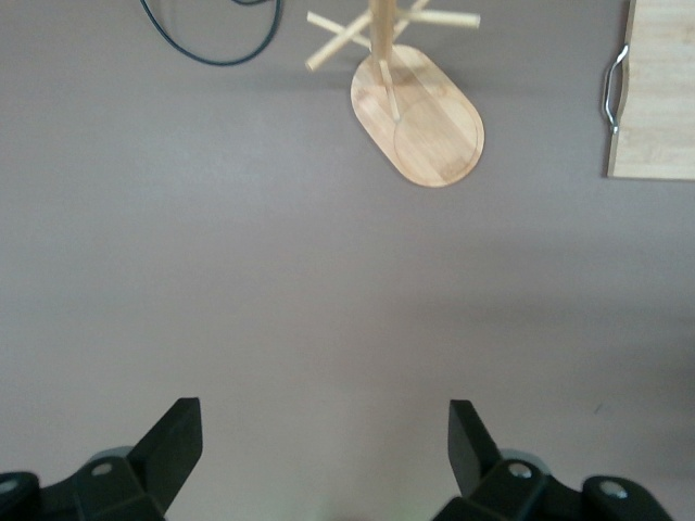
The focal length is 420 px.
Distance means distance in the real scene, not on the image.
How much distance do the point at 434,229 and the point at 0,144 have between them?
2.242ft

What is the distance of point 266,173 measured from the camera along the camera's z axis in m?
0.63

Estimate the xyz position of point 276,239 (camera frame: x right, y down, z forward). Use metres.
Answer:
(-0.114, -0.040, 0.647)

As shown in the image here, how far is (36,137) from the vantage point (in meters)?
0.64

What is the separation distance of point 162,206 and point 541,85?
0.59 metres

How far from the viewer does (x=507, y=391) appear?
0.66 metres

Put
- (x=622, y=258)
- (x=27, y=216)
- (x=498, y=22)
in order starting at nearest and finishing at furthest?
(x=498, y=22)
(x=622, y=258)
(x=27, y=216)

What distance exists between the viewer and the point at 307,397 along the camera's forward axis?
0.68 metres

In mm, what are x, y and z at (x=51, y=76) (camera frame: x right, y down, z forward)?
(-451, -285, 629)

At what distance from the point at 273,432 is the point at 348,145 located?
0.48m

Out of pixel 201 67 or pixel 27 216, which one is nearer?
pixel 201 67

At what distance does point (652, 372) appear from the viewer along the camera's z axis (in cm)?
64.4

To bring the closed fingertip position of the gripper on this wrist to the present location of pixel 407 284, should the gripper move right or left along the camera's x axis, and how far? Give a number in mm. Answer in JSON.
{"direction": "right", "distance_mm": 97}

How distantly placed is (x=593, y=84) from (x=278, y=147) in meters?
0.46

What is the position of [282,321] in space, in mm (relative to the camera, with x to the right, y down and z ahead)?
(-108, 89, 666)

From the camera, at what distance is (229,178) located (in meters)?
0.64

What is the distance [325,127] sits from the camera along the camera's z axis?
61.9 cm

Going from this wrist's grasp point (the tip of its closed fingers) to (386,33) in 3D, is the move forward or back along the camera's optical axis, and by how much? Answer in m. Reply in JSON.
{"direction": "forward", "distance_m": 0.248}

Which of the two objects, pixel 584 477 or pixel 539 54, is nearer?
pixel 539 54

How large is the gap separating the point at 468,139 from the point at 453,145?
0.91 inches

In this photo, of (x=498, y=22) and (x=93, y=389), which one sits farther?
(x=93, y=389)

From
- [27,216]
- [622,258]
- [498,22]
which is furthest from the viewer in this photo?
[27,216]

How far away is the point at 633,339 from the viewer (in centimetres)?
63.8

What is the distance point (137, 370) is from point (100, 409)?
10.1 cm

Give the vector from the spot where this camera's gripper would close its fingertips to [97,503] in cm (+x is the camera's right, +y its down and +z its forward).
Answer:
(-4.5, -1.1, -7.4)

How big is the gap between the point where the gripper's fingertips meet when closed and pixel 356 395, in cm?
53.4

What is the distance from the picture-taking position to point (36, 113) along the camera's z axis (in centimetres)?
63.9
